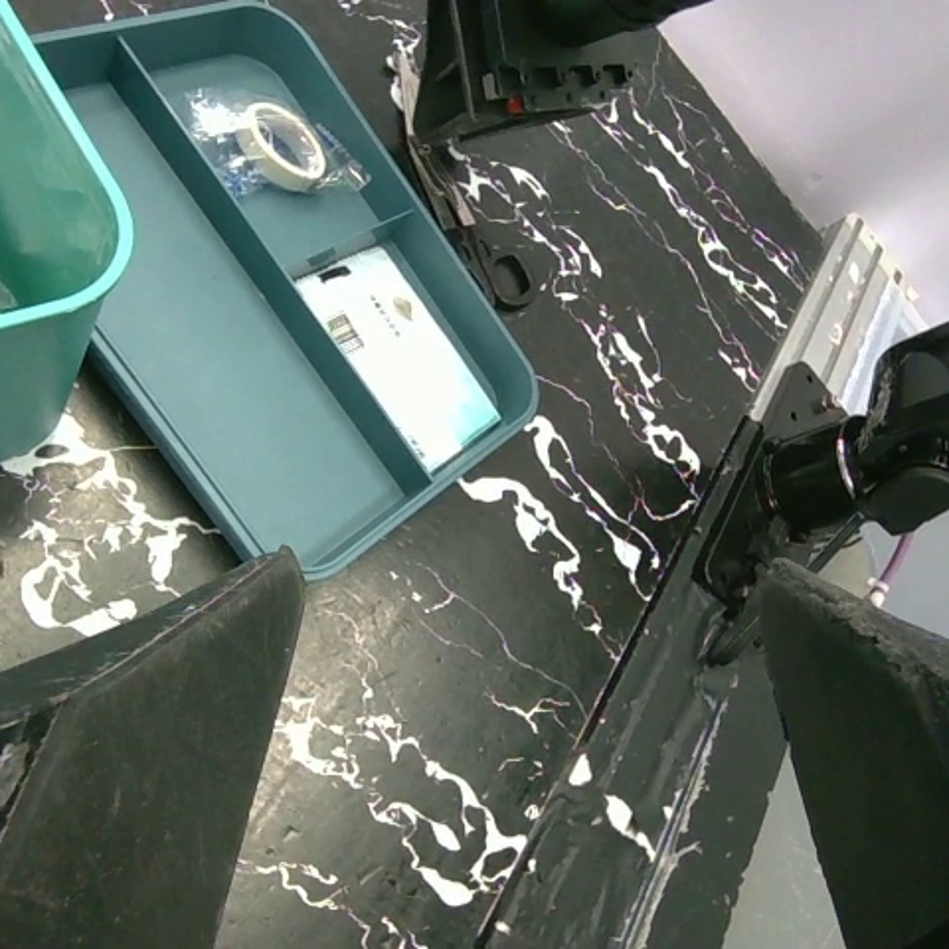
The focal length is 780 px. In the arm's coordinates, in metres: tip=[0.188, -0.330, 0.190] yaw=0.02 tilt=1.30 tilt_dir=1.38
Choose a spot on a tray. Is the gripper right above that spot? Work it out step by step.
Tray: at (208, 345)
Where the gripper would land: (250, 666)
Offset right in the picture ≈ -0.034 m
Offset up in the picture ≈ 0.120 m
Picture right, in the arm's axes = (cos(yaw), sin(yaw)) = (cos(0.02), sin(0.02)) = (1.000, 0.020)
Picture up, in the arm's axes = (-sin(yaw), cos(yaw)) = (-0.020, 1.000)
Move = offset right × picture right + offset up × picture up = -0.034 × (1.000, 0.020) + 0.120 × (-0.020, 1.000) = (-0.036, 0.119) m
New position = tip + move = (0.188, -0.330) + (-0.036, 0.119) = (0.152, -0.211) m
Distance to move = √((-0.036)² + 0.119²) = 0.124 m
Lined up (within 0.02 m)? 0.124 ≥ 0.02, so no
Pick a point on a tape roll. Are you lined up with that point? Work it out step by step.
Tape roll: at (269, 129)
Where the gripper would land: (250, 666)
Offset right in the picture ≈ -0.029 m (measured parallel to the ground, though from here the point appears right of the landing spot)
Offset up in the picture ≈ 0.217 m
Picture right, in the arm's axes = (cos(yaw), sin(yaw)) = (cos(0.02), sin(0.02)) = (1.000, 0.020)
Picture up, in the arm's axes = (-sin(yaw), cos(yaw)) = (-0.020, 1.000)
Move = offset right × picture right + offset up × picture up = -0.029 × (1.000, 0.020) + 0.217 × (-0.020, 1.000) = (-0.033, 0.216) m
New position = tip + move = (0.188, -0.330) + (-0.033, 0.216) = (0.155, -0.114) m
Distance to move = √((-0.033)² + 0.216²) = 0.219 m
Lined up (within 0.02 m)? 0.219 ≥ 0.02, so no
